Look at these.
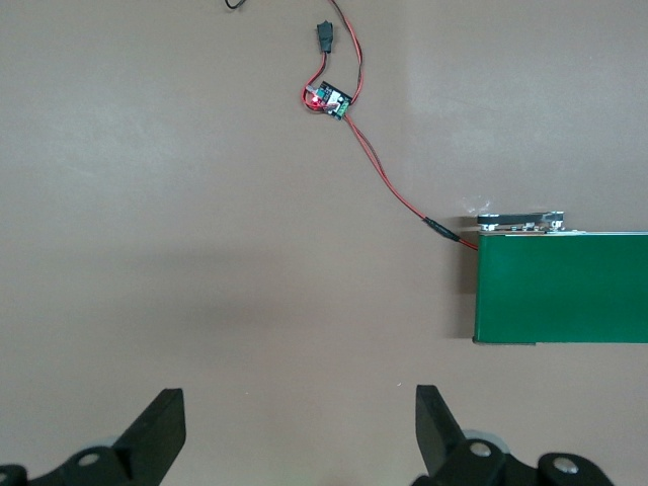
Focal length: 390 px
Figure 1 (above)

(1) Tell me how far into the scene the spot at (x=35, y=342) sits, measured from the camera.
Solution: Approximately 0.654 metres
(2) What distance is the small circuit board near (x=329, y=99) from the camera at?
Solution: Approximately 0.550 metres
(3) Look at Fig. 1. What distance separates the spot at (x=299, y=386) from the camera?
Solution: Approximately 0.639 metres
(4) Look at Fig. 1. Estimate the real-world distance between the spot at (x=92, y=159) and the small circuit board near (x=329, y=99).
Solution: Approximately 0.372 metres
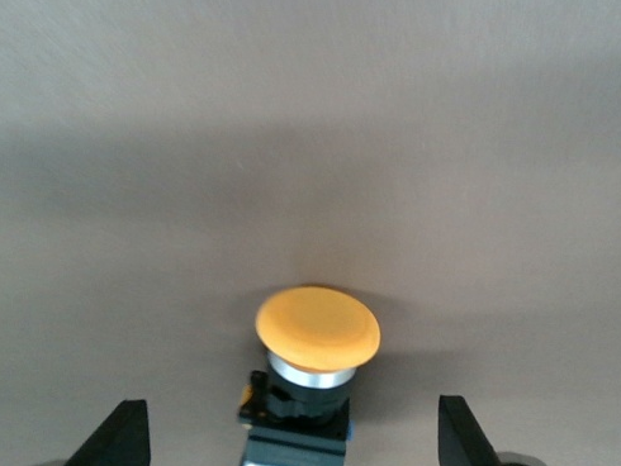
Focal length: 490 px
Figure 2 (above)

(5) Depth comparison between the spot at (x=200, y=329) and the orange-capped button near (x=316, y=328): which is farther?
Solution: The spot at (x=200, y=329)
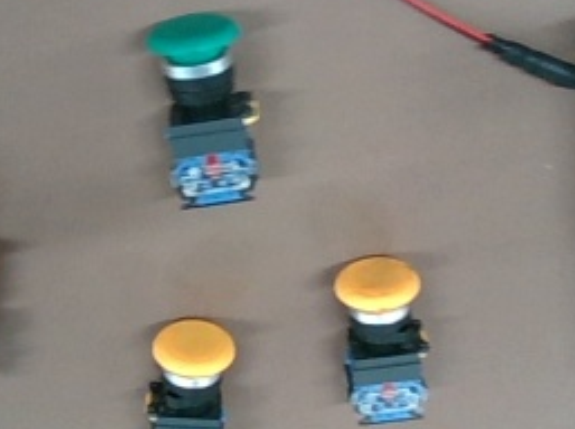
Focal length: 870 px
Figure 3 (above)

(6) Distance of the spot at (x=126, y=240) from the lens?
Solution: Approximately 0.410 metres
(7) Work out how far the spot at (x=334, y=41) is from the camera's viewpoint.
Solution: Approximately 0.376 metres
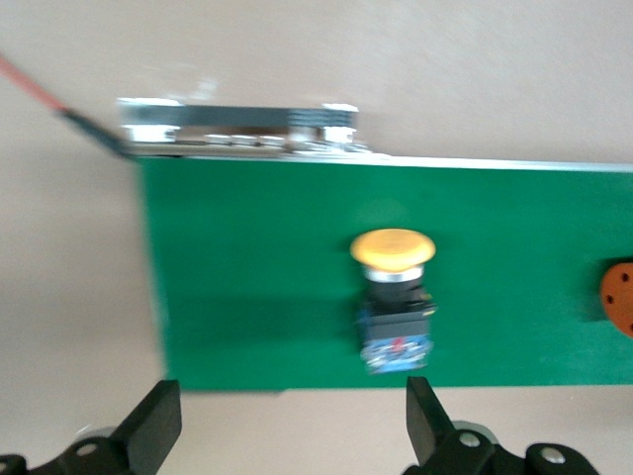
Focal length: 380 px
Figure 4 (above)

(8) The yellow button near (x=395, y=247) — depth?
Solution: Approximately 0.206 metres
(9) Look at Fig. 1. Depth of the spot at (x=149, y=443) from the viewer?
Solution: Approximately 0.120 metres
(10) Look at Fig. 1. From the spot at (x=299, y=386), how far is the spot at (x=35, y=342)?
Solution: Approximately 0.450 metres
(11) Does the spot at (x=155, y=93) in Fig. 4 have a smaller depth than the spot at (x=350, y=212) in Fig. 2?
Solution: No
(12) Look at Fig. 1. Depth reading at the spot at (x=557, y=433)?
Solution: Approximately 0.625 metres
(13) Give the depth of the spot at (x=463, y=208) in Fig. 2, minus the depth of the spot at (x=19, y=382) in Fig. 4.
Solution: -0.160 metres
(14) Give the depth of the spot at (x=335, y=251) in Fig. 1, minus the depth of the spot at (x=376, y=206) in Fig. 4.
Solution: 0.386 metres
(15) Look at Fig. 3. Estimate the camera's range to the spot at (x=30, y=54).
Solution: Approximately 0.366 metres
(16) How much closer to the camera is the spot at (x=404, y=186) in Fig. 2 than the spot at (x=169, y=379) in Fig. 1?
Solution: 0.495 metres
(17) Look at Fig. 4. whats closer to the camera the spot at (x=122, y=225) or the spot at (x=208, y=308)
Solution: The spot at (x=208, y=308)
